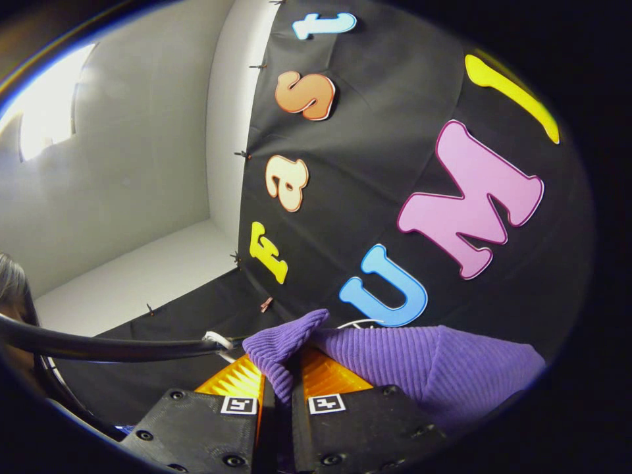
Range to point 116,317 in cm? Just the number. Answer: 114.1
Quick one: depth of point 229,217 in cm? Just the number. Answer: 196.9
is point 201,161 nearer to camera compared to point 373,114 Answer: No.
